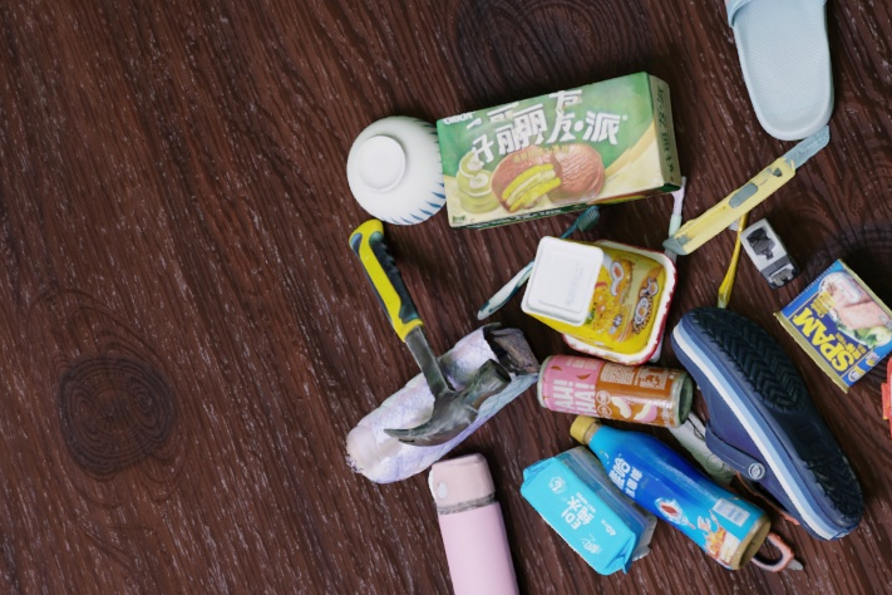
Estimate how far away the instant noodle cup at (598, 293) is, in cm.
111.0
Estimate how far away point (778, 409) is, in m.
1.05
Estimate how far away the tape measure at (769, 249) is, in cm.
110.6
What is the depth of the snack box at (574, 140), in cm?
116.0
